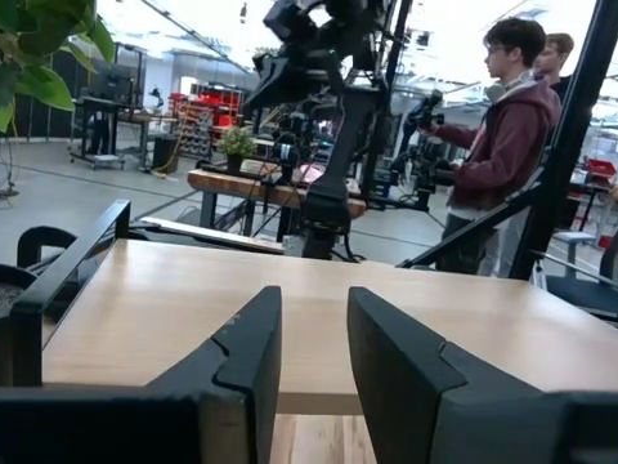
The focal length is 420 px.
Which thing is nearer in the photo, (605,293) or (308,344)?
(308,344)

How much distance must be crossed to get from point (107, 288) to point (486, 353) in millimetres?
229

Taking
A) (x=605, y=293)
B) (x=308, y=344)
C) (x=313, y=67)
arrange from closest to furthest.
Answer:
(x=308, y=344), (x=313, y=67), (x=605, y=293)

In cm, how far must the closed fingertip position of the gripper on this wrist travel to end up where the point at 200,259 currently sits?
23.3

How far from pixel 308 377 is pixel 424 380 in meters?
0.136

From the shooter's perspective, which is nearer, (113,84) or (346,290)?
(346,290)

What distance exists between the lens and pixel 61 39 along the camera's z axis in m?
0.245

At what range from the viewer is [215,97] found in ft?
17.274

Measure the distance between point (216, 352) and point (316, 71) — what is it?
0.605 metres

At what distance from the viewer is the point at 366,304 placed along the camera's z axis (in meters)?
0.093

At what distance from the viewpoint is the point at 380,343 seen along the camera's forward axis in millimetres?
81

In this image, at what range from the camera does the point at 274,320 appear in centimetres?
8.3

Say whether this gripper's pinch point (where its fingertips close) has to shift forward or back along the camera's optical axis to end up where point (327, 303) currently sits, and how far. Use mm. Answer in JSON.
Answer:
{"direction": "forward", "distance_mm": 167}

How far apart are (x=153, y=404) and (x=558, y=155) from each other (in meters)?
0.778

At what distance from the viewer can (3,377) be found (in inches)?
11.94

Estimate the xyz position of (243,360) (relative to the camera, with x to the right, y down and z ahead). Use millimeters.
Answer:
(-10, 20, 66)

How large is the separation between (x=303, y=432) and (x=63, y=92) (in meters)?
0.333

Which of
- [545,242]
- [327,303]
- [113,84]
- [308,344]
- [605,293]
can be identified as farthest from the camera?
[113,84]

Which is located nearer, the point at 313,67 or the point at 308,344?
the point at 308,344

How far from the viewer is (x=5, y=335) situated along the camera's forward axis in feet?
0.947

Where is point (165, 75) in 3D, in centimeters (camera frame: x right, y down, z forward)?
(-178.5, -193.8, 505.5)

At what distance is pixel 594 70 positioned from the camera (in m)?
0.641

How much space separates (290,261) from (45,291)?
21.4cm

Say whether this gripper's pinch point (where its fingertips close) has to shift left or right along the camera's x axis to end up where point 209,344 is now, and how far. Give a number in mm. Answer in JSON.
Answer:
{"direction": "left", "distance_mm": 20}

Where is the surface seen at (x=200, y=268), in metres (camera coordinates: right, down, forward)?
(-0.081, 0.027, 0.306)

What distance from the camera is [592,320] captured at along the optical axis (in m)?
0.358

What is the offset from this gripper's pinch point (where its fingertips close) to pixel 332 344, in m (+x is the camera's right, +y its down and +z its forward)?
(0.009, 0.040, 0.113)
